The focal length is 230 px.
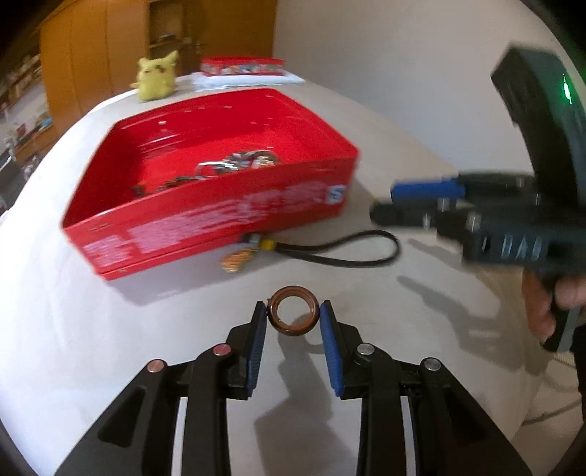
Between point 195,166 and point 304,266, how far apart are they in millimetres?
192

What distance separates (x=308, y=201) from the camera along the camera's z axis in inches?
7.24

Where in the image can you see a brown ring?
(293, 311)

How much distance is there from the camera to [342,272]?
0.576 ft

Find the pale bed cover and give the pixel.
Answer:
(73, 347)

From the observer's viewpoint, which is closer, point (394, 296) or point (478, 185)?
point (478, 185)

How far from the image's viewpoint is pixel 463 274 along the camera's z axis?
0.19m

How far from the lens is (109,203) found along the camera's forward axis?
0.18m

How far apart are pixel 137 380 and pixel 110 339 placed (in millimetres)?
107

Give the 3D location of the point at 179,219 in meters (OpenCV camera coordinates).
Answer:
(-0.079, -0.021, 0.141)

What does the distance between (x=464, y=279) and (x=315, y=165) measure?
18.9cm

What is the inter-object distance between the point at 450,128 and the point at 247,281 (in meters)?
1.06

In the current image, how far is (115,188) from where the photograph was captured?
195mm

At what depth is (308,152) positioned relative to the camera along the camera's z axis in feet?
0.83

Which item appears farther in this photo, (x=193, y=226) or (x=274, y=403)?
(x=193, y=226)

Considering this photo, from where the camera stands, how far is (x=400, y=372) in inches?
2.67

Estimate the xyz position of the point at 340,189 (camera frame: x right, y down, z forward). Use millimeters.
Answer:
(41, -53, 188)

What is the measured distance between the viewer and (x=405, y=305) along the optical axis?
161 millimetres

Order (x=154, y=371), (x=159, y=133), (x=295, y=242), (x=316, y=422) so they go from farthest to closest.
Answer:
1. (x=159, y=133)
2. (x=295, y=242)
3. (x=316, y=422)
4. (x=154, y=371)
